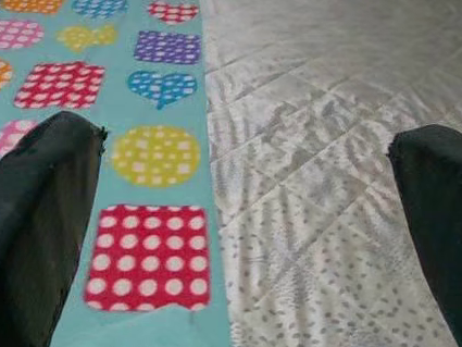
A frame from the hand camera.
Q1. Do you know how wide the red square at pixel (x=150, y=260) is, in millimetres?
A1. 131mm.

